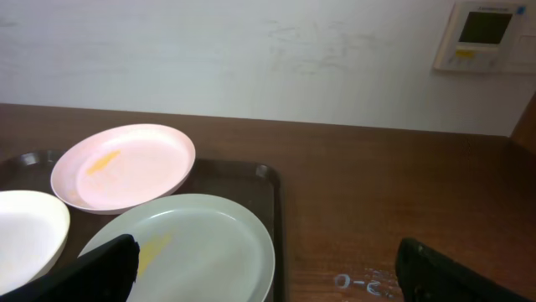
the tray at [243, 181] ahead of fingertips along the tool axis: 28.1 centimeters.
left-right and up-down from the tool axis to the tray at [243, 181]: 3.5 centimeters left; 14.2 centimeters down.
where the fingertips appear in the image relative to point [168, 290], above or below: Above.
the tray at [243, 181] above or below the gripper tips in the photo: Above.
